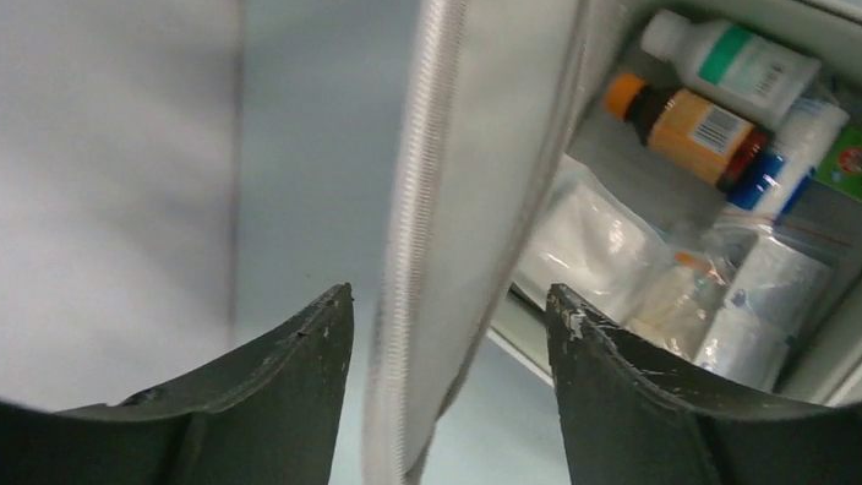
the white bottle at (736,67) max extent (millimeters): 102
